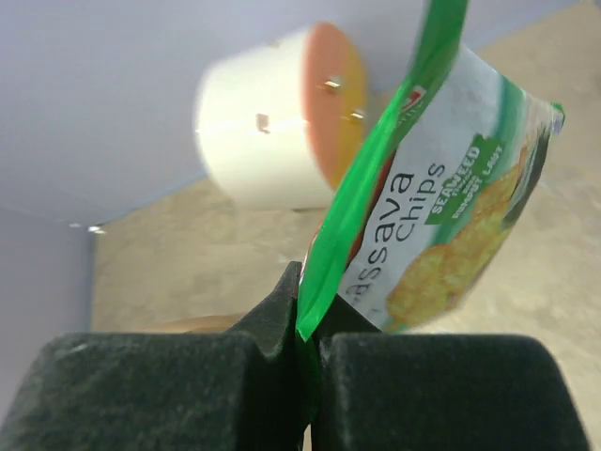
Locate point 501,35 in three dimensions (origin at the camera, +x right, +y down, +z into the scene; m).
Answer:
(0.311, -0.311, 0.581)

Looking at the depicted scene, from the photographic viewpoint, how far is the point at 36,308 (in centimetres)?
80.1

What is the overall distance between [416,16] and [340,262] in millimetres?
589

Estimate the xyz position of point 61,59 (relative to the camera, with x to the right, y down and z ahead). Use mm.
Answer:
(-356, -248, 529)

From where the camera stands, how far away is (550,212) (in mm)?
482

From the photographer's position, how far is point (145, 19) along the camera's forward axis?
1.626 ft

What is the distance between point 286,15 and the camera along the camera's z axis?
519mm

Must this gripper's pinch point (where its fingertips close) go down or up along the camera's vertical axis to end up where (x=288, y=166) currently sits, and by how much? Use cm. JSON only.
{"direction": "up", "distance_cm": 9.2}

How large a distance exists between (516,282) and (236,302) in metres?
0.457

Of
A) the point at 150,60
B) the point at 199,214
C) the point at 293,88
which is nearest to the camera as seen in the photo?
the point at 293,88

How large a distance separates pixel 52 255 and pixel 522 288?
0.971 m

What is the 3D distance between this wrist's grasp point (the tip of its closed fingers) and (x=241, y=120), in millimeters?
342

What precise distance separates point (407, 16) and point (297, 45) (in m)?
0.225

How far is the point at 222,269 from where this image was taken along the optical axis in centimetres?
71.7

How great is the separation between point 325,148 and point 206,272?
1.354 ft

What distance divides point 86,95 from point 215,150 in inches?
11.38

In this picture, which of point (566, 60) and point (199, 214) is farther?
point (199, 214)

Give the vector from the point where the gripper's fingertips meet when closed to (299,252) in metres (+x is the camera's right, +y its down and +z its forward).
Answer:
(-0.012, 0.022, 0.495)

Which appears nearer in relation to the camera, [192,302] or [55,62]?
[55,62]

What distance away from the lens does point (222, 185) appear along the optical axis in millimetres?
512

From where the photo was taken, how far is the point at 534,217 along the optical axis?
0.489 metres

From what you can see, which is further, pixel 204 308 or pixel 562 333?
pixel 204 308

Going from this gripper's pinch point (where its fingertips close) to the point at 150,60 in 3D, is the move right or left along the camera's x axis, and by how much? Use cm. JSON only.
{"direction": "left", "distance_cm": 23.5}

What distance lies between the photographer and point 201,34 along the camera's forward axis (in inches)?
20.73

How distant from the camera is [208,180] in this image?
0.803 m

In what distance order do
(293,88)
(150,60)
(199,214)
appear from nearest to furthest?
(293,88), (150,60), (199,214)

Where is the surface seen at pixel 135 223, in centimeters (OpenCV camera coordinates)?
(-41.1, -1.8, 88.1)
